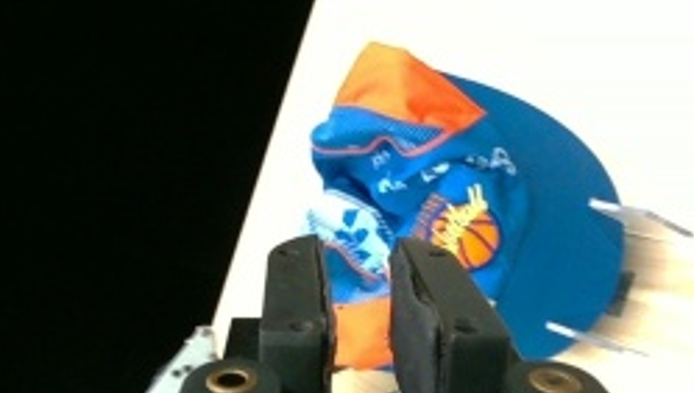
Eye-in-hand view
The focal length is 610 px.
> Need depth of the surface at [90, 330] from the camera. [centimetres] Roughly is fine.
About 119 cm.
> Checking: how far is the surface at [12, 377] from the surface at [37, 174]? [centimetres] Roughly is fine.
Roughly 41 cm.
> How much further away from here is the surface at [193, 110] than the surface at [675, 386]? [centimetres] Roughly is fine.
The surface at [193, 110] sits 89 cm further back.
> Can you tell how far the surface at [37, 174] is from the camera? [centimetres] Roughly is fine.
Close to 107 cm.
